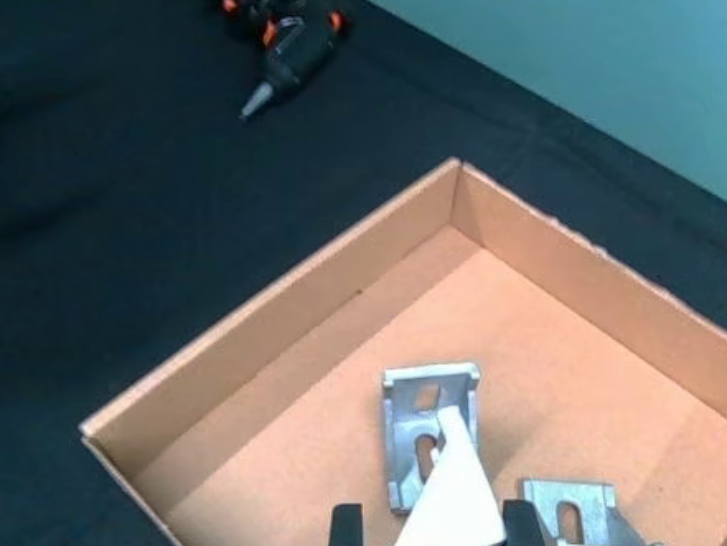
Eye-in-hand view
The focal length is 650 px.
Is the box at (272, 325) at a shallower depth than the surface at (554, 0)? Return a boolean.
true
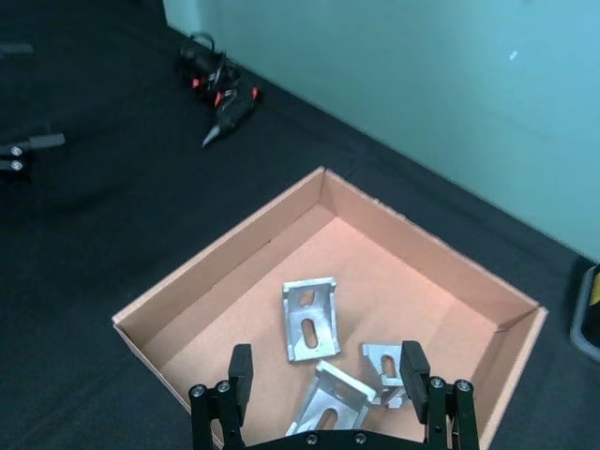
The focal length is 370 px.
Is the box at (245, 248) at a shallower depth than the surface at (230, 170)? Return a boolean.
true
